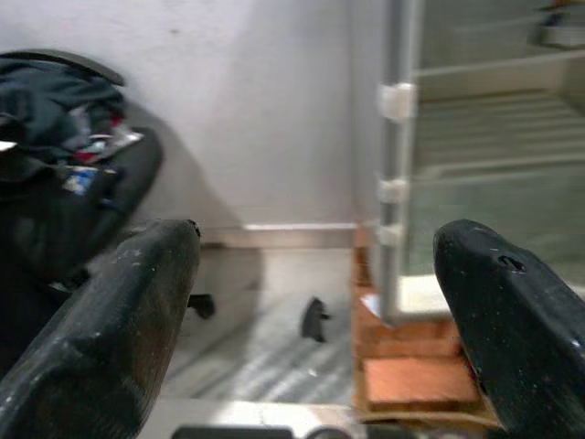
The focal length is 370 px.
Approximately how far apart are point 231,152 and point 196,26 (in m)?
0.301

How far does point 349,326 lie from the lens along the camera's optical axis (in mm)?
926

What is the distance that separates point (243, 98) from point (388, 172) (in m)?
0.534

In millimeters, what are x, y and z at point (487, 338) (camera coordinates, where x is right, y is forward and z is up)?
(39, 76, -24)

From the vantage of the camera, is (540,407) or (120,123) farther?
(120,123)

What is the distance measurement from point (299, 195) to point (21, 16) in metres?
0.773

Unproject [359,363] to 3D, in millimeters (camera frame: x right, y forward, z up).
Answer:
(139, 807, -313)

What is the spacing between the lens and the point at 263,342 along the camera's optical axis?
36.24 inches

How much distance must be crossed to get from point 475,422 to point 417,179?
1.586 ft

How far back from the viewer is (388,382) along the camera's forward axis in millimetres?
752

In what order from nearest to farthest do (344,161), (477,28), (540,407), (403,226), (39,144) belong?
(540,407) → (477,28) → (403,226) → (39,144) → (344,161)

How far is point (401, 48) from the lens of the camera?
0.381 m

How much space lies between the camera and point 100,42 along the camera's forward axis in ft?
2.785

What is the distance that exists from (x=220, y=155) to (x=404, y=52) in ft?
2.227

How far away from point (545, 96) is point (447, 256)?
838 millimetres

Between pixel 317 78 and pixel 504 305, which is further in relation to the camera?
pixel 317 78

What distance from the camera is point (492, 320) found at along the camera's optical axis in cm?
7.4

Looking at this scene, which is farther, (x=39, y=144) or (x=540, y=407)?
(x=39, y=144)

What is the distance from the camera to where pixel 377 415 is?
2.343 feet

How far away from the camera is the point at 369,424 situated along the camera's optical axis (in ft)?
2.468

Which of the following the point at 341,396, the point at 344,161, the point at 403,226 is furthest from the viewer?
the point at 344,161

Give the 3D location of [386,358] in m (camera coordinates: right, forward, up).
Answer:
(0.192, 0.788, -0.294)

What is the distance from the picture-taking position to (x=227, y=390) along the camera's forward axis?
0.846 meters
